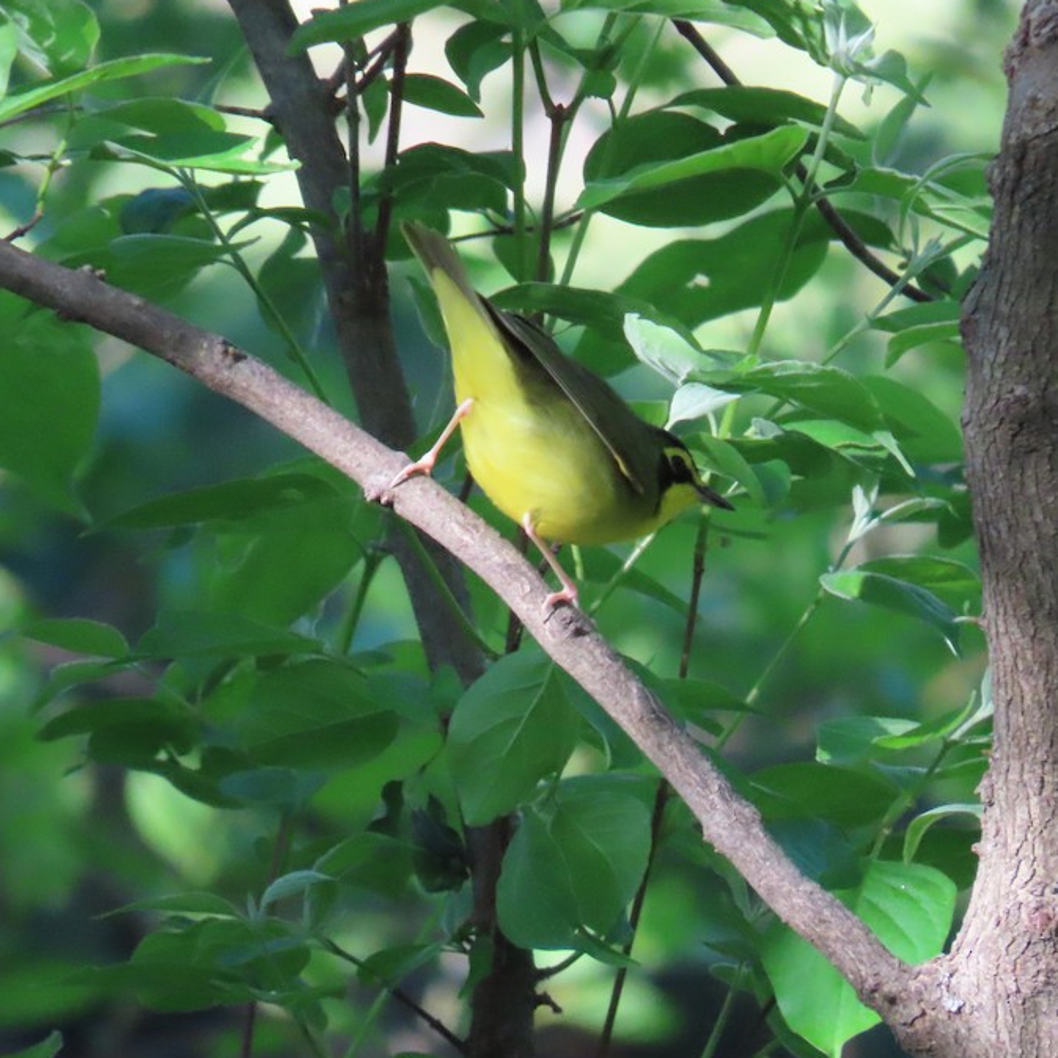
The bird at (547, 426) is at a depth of 85.8 centimeters.
